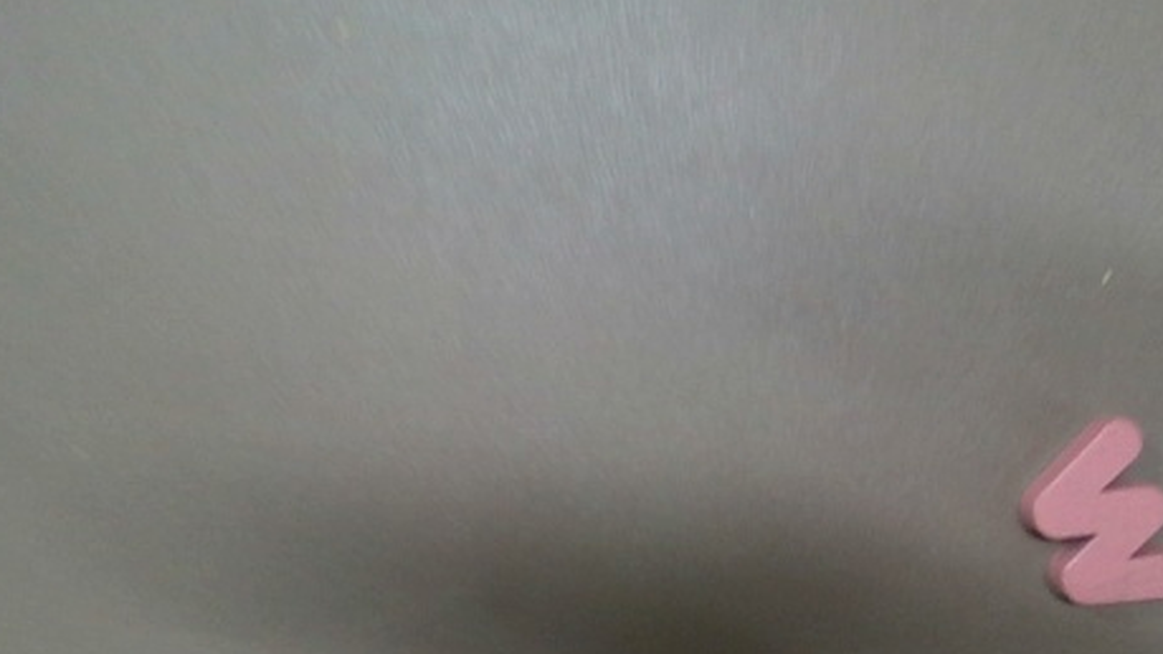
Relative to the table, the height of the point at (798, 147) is 0.0 centimeters.
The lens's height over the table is 18.1 centimeters.
